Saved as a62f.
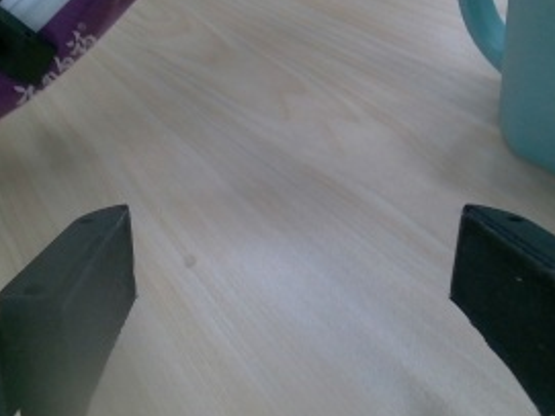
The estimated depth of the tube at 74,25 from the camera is 18.0 centimetres.
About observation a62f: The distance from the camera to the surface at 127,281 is 9.3 centimetres.
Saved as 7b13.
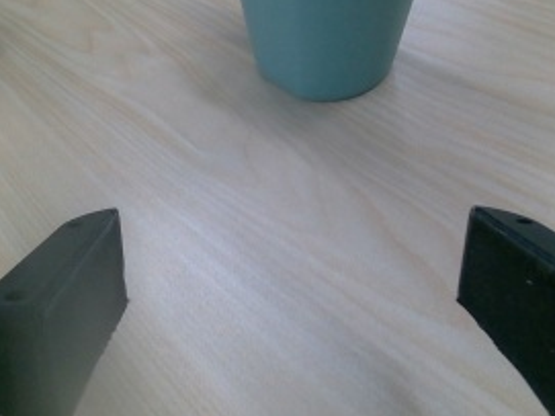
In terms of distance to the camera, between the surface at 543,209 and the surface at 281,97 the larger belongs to the surface at 281,97.
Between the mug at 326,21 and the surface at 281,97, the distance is 5.1 centimetres.
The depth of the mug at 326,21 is 18.0 centimetres.
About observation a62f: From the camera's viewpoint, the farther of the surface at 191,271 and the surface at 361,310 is the surface at 191,271.
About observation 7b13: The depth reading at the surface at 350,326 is 15.5 centimetres.
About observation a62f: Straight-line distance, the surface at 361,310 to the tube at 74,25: 16.3 centimetres.
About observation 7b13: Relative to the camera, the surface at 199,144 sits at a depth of 20.8 centimetres.
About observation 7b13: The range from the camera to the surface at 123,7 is 28.5 centimetres.
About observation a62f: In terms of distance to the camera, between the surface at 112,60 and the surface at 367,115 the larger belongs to the surface at 112,60.
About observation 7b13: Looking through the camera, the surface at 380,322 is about 15.5 centimetres away.
